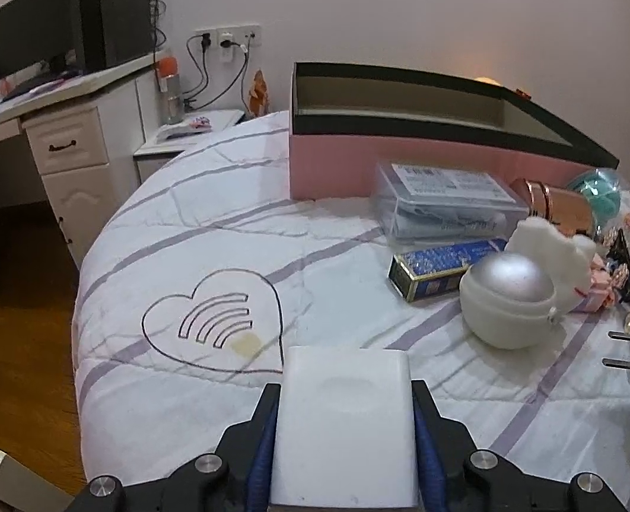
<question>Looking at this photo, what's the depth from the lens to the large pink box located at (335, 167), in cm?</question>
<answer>Roughly 23.3 cm from the viewpoint.</answer>
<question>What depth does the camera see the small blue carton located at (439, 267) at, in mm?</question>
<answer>Around 171 mm.</answer>
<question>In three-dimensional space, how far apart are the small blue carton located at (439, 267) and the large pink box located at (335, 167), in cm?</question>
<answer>10.0 cm</answer>
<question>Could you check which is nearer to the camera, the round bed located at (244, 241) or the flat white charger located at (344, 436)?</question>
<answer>The flat white charger is nearer.</answer>
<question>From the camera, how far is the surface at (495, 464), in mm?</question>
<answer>That's 65 mm.</answer>
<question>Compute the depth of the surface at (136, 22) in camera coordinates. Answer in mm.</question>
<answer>That's 964 mm.</answer>
